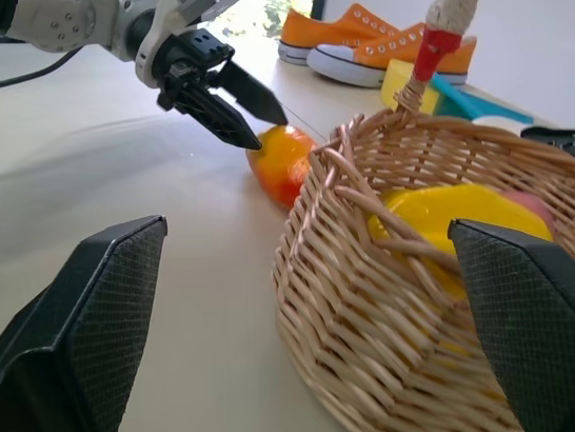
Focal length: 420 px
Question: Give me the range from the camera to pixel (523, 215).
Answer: 20.6 cm

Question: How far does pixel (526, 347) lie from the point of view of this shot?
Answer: 7.4 cm

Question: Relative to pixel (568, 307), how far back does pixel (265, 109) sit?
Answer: 29.7 cm

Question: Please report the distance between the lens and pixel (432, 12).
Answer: 22.7 cm

